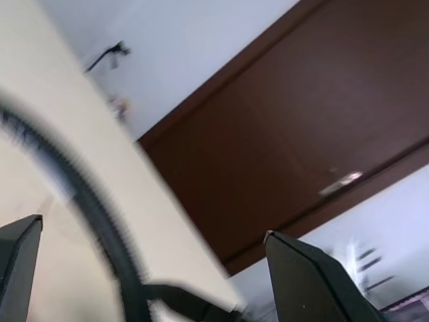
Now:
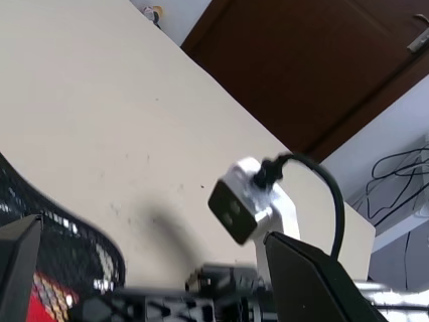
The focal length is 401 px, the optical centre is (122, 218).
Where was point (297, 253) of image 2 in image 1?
on the gripper
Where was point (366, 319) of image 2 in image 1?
on the gripper
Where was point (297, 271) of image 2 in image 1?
on the gripper
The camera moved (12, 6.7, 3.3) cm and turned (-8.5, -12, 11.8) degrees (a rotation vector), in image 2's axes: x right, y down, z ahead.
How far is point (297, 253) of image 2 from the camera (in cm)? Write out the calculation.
In image 1: it moves with the camera, so can't triangulate
Depth: about 10.7 cm
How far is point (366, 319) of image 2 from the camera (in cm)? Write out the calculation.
In image 1: it moves with the camera, so can't triangulate
Depth: about 8.3 cm
